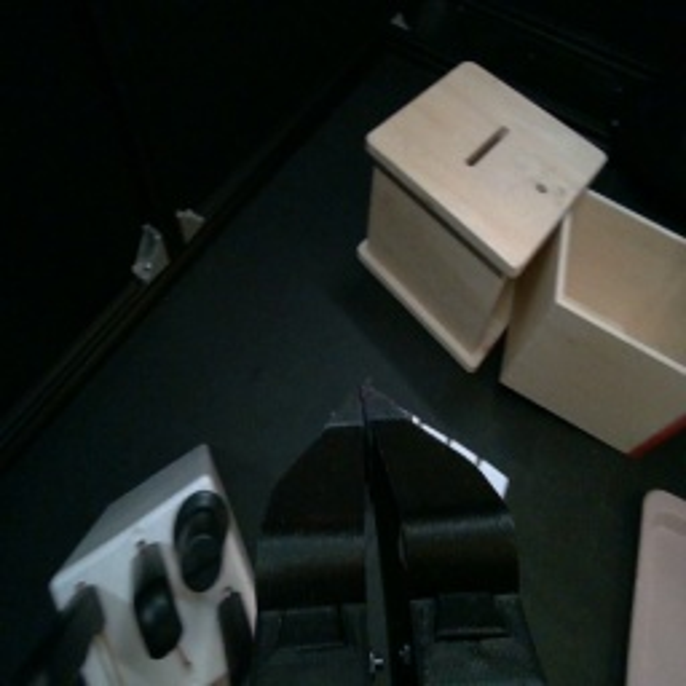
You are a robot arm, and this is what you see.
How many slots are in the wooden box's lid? There is one slot in the lid.
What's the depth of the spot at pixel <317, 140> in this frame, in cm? 55.2 cm
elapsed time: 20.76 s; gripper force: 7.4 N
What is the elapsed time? The elapsed time is 20.76 s.
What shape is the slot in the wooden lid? The slot is a narrow, elongated rectangle.
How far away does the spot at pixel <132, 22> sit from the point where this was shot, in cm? 31.6 cm
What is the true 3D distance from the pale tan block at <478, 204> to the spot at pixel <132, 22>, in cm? 28.7 cm
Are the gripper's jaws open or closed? Closed
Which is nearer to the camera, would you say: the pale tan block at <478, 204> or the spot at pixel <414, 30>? The pale tan block at <478, 204>
